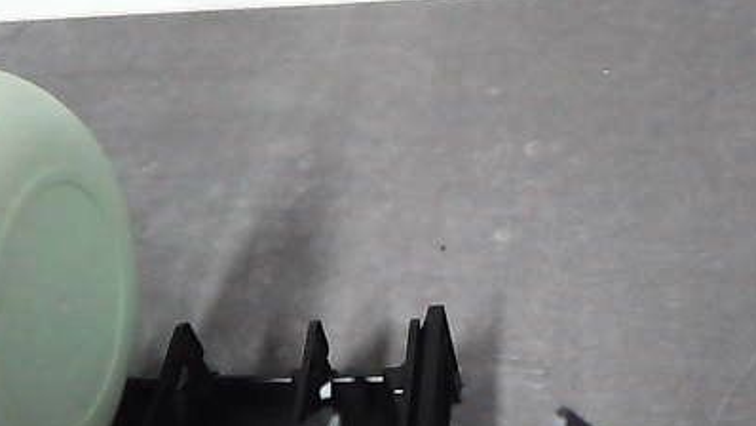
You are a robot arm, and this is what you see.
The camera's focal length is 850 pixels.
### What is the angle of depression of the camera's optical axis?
~46°

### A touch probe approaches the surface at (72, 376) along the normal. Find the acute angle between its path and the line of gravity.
~87°

